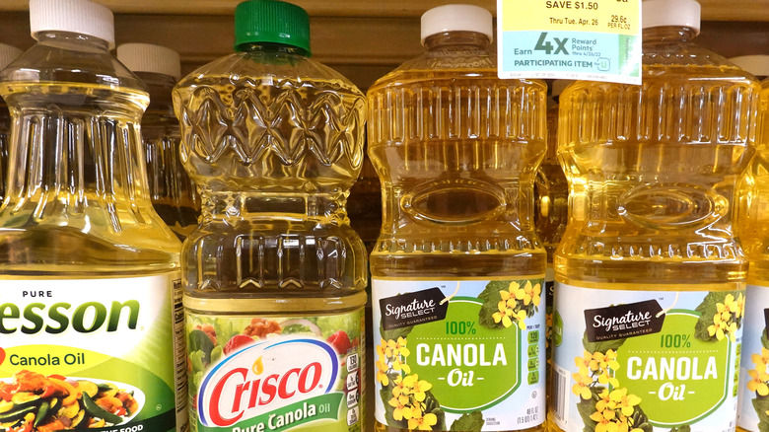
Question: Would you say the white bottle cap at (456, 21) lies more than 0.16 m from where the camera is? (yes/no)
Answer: yes

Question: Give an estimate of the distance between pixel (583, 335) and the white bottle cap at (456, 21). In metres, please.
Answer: 0.198 m

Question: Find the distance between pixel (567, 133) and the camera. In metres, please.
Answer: 0.363 m

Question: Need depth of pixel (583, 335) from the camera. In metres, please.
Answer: 0.330 m

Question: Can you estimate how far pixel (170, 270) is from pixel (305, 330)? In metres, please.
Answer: 0.089 m

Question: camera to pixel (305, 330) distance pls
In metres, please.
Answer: 0.323 m

